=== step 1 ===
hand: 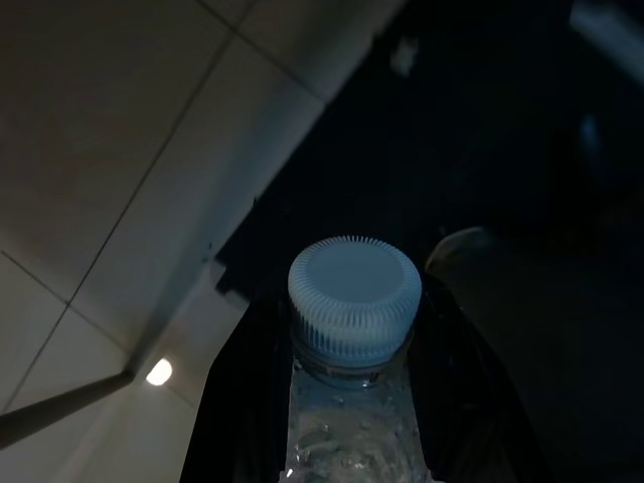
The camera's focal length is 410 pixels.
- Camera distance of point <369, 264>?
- 9.0 cm
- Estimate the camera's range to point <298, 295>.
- 7.9 cm
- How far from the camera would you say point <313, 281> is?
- 8.2 cm
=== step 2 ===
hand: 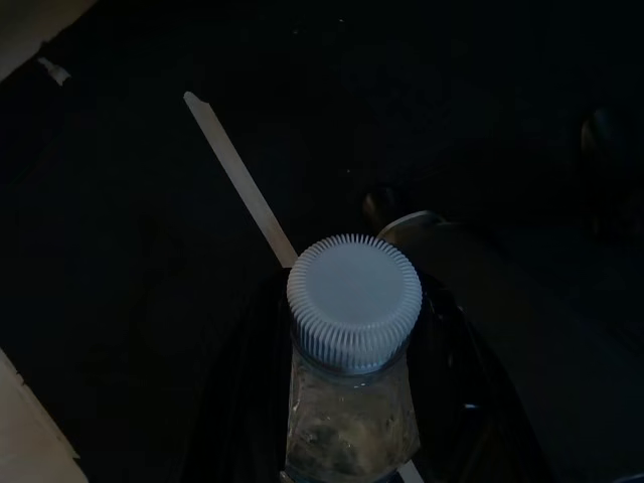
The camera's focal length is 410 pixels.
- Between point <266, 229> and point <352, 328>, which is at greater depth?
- point <266, 229>
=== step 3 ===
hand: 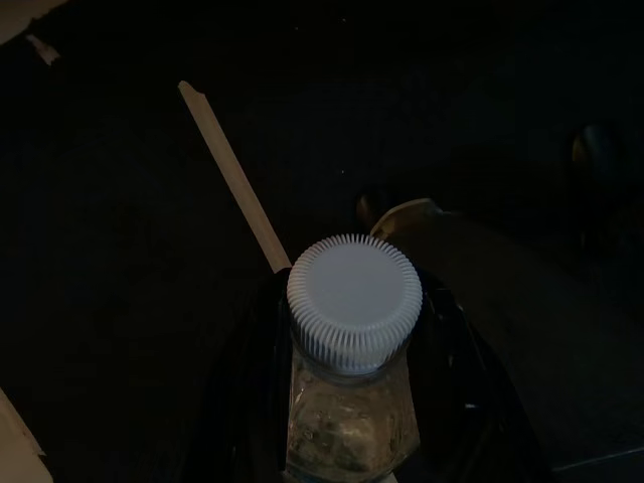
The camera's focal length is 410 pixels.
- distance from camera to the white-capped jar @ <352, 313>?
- 7.9 cm
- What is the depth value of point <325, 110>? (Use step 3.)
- 56.3 cm
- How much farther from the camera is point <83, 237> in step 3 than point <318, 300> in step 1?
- 54.0 cm
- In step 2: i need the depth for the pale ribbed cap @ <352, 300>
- 8.0 cm
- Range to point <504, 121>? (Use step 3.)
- 56.1 cm
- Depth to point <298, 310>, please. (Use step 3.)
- 8.1 cm
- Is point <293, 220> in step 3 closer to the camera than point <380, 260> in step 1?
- no
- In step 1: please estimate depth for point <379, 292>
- 8.1 cm
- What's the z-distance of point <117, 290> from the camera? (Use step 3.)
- 62.6 cm
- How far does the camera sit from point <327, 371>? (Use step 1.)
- 8.4 cm
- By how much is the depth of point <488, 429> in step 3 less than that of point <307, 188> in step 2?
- 51.3 cm
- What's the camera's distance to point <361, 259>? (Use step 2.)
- 8.7 cm
